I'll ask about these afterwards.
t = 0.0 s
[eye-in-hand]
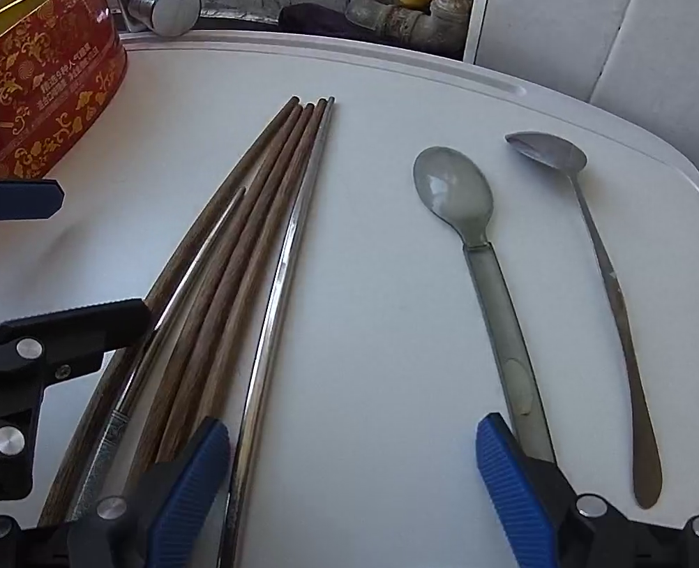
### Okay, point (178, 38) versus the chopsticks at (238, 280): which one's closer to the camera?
The chopsticks at (238, 280)

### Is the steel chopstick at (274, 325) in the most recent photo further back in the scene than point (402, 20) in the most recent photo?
No

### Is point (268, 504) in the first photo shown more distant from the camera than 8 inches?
No

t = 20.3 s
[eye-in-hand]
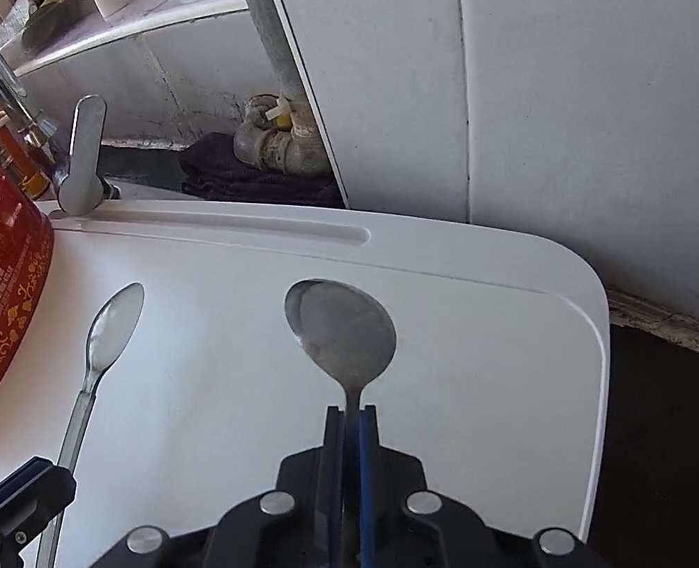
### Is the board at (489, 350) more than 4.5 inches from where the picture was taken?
Yes

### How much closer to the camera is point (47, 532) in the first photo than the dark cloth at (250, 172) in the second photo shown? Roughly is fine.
10 inches

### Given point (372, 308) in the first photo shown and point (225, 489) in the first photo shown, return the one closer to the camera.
Point (225, 489) in the first photo shown

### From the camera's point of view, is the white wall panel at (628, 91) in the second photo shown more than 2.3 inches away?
Yes

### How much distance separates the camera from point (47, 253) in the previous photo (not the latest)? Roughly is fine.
6 inches

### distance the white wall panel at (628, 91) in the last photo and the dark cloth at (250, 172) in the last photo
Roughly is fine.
11 inches

